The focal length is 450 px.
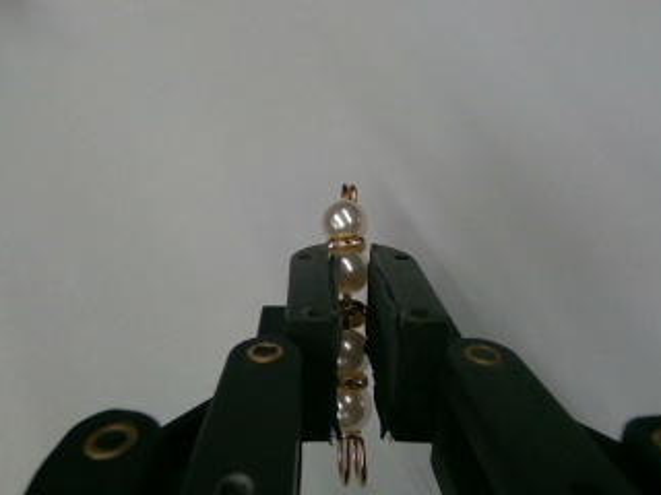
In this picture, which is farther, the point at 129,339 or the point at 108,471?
the point at 129,339

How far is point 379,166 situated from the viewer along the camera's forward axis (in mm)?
178

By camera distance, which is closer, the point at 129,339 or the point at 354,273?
the point at 354,273

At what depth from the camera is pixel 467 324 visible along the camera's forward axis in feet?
0.51

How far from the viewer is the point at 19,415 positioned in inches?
6.42

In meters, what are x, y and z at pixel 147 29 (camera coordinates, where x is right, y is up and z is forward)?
(-0.090, 0.108, 0.215)

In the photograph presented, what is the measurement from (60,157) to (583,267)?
0.717 feet

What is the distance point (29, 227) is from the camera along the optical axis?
0.618ft

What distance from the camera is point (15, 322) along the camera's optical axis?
17.5 centimetres

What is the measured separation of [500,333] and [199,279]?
0.11 m

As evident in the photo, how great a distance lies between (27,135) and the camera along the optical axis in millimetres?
204

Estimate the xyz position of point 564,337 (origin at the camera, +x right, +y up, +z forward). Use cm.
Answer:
(7.6, -2.9, 15.1)

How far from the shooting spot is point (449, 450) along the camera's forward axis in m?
0.07

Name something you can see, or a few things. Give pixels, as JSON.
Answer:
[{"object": "pearl pin", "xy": [345, 310]}]

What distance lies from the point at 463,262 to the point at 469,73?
81 mm

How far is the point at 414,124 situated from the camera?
0.18m

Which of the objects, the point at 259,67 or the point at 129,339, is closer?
the point at 129,339

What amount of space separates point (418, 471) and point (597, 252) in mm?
95
